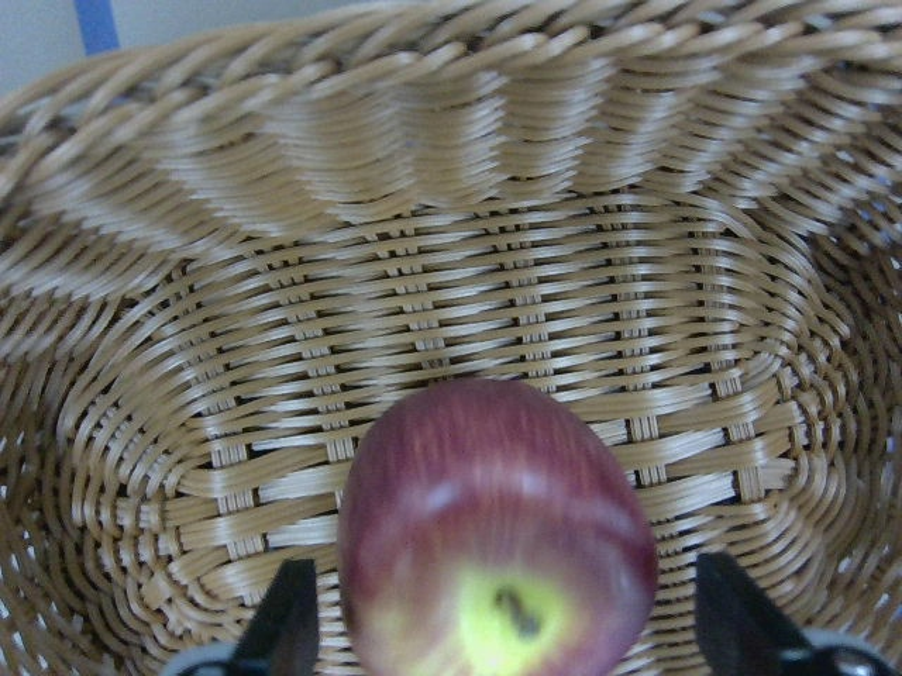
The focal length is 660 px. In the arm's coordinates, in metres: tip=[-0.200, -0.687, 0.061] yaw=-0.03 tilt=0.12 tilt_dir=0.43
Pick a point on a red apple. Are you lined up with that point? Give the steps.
Red apple: at (496, 542)
Where the gripper would land: (502, 573)
Offset right in the image ≈ -0.005 m
Offset up in the image ≈ 0.017 m
Image right, in the arm's axes = (cos(yaw), sin(yaw)) = (cos(-0.03), sin(-0.03)) = (1.000, -0.030)
Image up, in the arm's axes = (-sin(yaw), cos(yaw)) = (0.030, 1.000)
Move = offset right * image right + offset up * image up = -0.005 * (1.000, -0.030) + 0.017 * (0.030, 1.000) = (-0.004, 0.017) m
Goal = tip + move = (-0.200, -0.687) + (-0.004, 0.017) = (-0.204, -0.670) m
Distance to move = sqrt((-0.004)^2 + 0.017^2) = 0.017 m
Lined up (within 0.02 m)? 0.017 < 0.02, so yes
